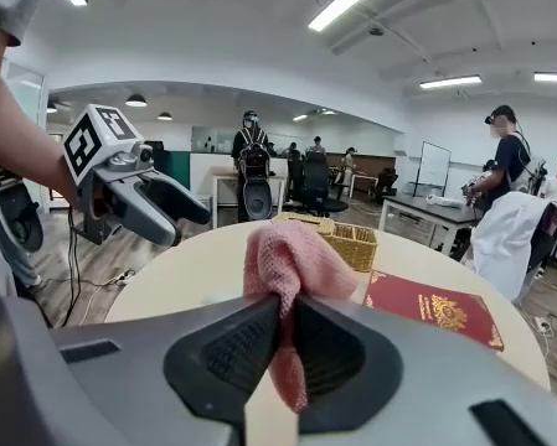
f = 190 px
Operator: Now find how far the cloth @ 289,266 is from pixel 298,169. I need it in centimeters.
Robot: 294.8 centimeters.
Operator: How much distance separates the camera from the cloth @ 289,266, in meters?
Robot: 0.111 meters.
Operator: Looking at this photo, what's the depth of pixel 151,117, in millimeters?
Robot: 3650 millimeters.
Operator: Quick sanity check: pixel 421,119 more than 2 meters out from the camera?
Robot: Yep.
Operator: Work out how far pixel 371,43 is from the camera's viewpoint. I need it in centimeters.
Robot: 241.0 centimeters.
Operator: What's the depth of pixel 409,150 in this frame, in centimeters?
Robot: 427.0 centimeters.
